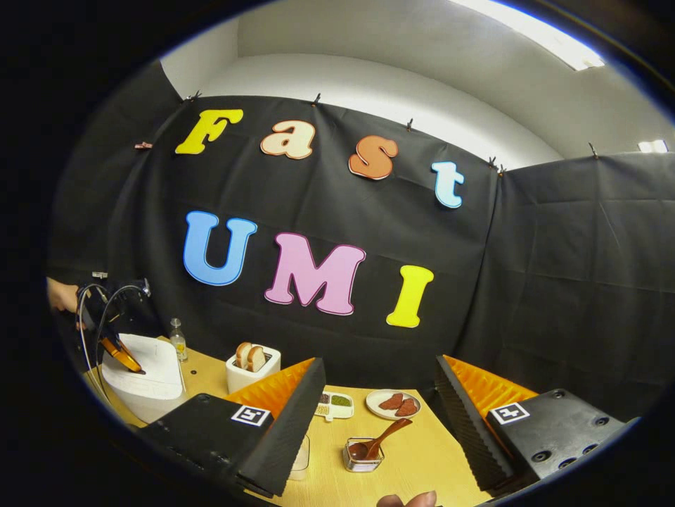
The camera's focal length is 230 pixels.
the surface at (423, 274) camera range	932 mm
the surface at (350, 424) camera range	502 mm
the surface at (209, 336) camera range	822 mm
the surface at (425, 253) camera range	941 mm
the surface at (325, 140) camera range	923 mm
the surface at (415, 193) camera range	966 mm
